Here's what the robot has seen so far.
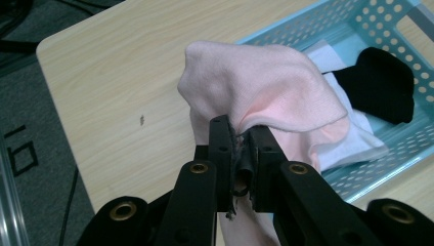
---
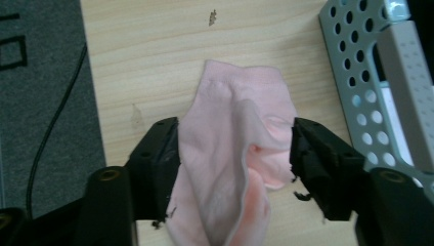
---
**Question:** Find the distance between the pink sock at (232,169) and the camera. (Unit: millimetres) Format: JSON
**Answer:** {"result_mm": 171}

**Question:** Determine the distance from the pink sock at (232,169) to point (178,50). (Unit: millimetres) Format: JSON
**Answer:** {"result_mm": 112}

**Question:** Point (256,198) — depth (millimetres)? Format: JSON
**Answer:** {"result_mm": 173}

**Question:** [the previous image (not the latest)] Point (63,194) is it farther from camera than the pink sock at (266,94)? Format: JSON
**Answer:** {"result": true}

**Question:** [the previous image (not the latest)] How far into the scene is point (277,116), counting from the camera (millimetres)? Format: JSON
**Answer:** {"result_mm": 102}

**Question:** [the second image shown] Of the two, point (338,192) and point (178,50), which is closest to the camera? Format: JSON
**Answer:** {"result": "point (338,192)"}

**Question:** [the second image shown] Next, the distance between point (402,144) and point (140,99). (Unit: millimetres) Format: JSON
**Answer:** {"result_mm": 210}

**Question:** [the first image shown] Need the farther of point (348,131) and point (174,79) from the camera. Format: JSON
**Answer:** {"result": "point (174,79)"}

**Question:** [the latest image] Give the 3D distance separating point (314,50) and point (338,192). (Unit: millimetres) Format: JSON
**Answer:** {"result_mm": 164}

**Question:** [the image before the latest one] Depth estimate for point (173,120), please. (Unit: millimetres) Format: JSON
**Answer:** {"result_mm": 331}

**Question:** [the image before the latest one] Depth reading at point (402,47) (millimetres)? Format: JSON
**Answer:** {"result_mm": 300}

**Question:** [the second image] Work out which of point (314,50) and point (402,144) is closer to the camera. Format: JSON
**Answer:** {"result": "point (402,144)"}

